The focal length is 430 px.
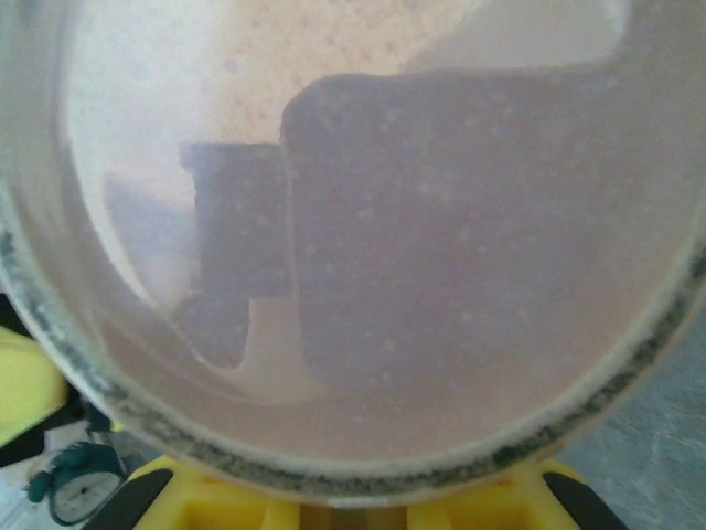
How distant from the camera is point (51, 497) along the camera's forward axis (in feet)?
1.738

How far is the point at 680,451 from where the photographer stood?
1.048 feet

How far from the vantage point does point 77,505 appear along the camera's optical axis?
54.9 cm

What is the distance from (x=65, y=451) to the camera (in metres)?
0.548

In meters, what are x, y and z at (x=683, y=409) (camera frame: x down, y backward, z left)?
(0.115, -0.333, -0.254)

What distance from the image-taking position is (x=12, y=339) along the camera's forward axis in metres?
0.116

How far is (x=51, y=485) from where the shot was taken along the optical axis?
53.2 centimetres

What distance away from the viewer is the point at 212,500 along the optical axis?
0.056m

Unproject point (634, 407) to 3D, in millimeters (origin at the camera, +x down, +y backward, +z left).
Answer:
(120, -349, -227)

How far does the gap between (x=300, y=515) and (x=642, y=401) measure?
15.27 inches

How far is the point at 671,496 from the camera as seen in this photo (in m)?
0.307

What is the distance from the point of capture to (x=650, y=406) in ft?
1.129

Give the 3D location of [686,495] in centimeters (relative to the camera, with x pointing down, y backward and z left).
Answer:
(16.6, -30.4, -23.3)
